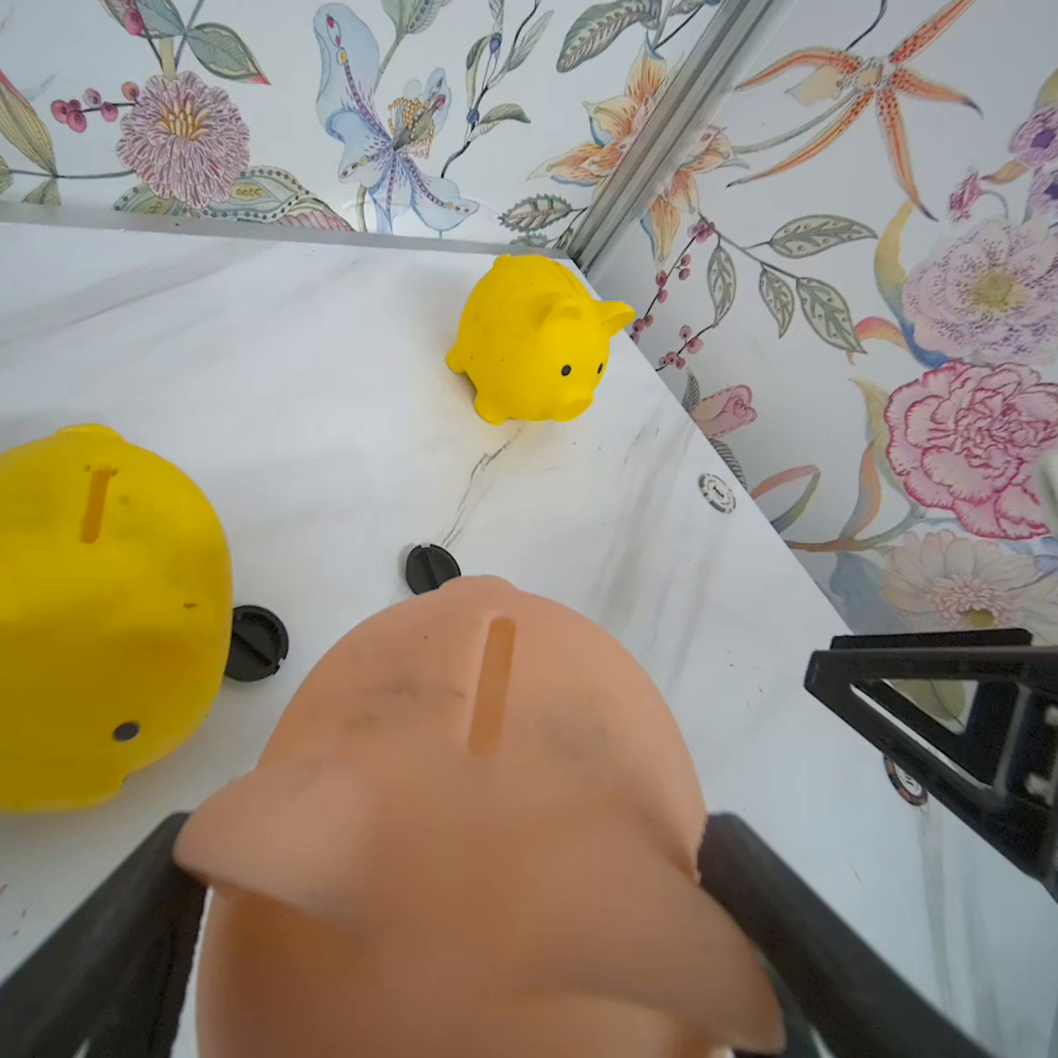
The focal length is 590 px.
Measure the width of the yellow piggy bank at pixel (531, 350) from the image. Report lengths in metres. Approximately 0.106 m.
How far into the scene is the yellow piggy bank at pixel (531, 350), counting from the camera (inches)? Approximately 15.4 in.
